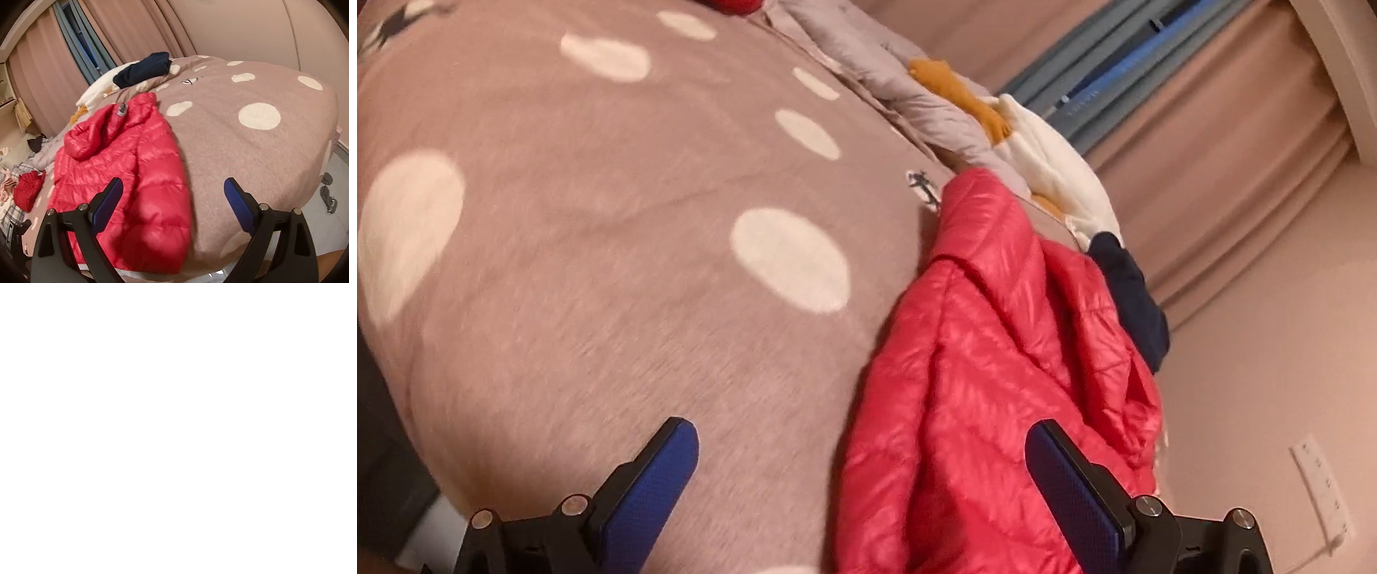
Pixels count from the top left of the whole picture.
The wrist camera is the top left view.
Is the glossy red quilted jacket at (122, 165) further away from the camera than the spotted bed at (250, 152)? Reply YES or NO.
YES.
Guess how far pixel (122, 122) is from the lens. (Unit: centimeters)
29.6
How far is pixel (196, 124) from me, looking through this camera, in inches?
9.0
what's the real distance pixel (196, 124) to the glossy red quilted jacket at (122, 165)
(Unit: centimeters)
13.8
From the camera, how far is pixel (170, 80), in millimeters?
594
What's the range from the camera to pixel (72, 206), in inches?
6.2
